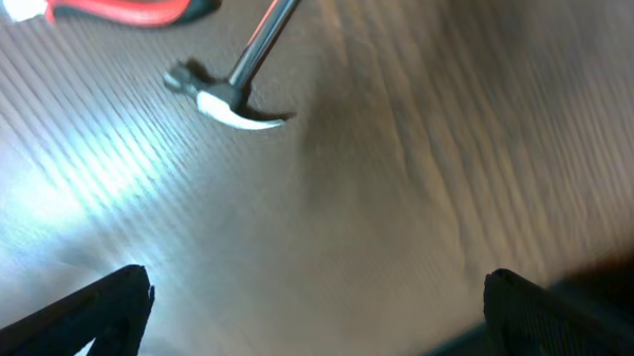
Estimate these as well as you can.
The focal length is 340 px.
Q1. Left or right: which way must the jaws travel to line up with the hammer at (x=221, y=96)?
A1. left

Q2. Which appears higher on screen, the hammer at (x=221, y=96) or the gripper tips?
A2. the hammer at (x=221, y=96)

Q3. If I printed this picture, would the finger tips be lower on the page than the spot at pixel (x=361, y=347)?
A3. no

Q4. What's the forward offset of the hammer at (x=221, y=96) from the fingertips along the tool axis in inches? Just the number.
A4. 4.4

